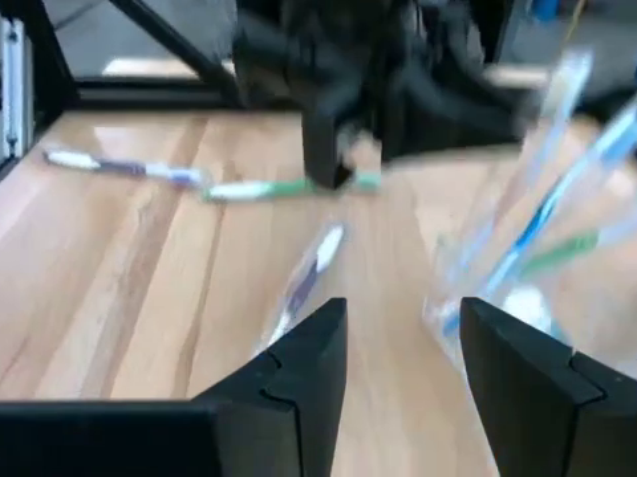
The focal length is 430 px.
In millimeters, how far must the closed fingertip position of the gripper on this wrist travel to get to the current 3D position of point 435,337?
218

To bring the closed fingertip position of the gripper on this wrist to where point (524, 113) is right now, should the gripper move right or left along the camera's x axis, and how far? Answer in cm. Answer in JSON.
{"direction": "right", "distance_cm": 9.8}

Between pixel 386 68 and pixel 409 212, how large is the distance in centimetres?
20.1

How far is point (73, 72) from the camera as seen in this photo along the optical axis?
599mm

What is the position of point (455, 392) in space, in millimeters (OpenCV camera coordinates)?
(91, 102, 276)

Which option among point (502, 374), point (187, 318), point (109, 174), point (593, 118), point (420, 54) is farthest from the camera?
point (593, 118)

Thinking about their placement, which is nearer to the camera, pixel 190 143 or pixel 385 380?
pixel 385 380

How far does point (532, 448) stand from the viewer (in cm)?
6.7

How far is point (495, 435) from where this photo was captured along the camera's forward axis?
82 millimetres

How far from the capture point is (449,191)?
1.449 ft

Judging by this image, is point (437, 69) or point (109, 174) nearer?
point (437, 69)

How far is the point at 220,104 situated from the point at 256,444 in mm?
567

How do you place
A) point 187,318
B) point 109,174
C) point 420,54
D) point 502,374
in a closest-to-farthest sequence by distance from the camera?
point 502,374 < point 420,54 < point 187,318 < point 109,174

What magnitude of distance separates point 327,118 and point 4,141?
0.445 m

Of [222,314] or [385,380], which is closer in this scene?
[385,380]

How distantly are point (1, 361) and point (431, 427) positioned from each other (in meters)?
0.284

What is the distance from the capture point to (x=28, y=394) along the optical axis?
28.5 centimetres

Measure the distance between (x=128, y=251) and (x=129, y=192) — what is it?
0.086 meters

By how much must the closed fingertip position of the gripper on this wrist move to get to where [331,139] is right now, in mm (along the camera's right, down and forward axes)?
(-15, -69, 110)

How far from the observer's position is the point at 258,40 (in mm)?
278

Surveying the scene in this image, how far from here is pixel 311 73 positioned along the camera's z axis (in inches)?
10.40

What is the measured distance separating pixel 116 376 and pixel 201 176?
0.223m

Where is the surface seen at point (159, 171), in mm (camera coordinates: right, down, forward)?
(-162, -69, 462)

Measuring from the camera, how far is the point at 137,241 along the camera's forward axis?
1.278 feet

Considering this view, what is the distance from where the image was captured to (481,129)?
0.224m

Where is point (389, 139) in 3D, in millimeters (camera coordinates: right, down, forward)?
(41, -57, 245)

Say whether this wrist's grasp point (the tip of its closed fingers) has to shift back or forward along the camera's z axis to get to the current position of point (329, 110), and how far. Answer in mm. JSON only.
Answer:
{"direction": "forward", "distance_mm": 105}
